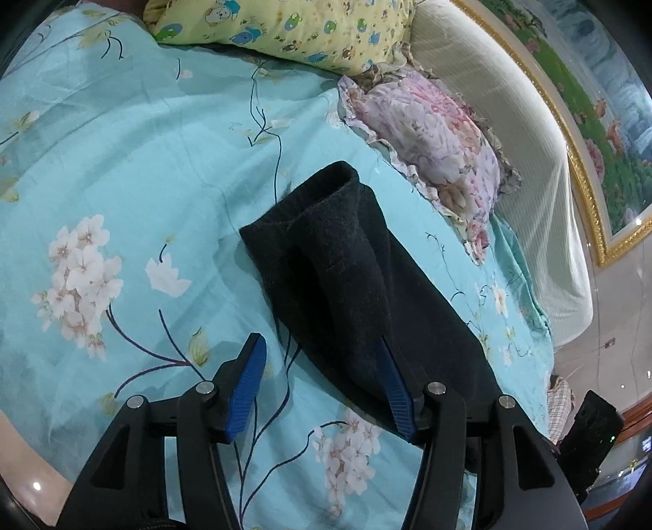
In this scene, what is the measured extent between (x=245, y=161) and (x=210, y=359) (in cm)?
13.7

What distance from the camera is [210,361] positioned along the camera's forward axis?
11.4 cm

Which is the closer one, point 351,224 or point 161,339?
point 161,339

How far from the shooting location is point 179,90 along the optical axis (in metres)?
0.14

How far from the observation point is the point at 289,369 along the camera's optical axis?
5.50 inches

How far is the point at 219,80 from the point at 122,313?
0.23 m

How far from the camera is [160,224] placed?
0.392 feet

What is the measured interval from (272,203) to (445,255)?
30.0cm

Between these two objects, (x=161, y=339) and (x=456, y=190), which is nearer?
(x=161, y=339)

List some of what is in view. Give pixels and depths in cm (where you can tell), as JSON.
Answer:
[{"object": "turquoise floral bedsheet", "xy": [135, 163], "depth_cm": 11.6}, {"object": "cuffs", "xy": [326, 192]}]

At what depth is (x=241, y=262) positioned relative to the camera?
145mm

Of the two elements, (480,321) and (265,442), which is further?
(480,321)

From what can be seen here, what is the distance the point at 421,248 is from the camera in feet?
1.05

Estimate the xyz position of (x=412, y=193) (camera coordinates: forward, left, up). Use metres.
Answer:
(0.373, -0.149, 0.131)

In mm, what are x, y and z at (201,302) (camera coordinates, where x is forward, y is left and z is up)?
(122, 63, -15)

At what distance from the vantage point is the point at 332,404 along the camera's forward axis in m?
0.15

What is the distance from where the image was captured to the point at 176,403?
2.75 inches

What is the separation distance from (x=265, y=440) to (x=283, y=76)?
39.3 centimetres
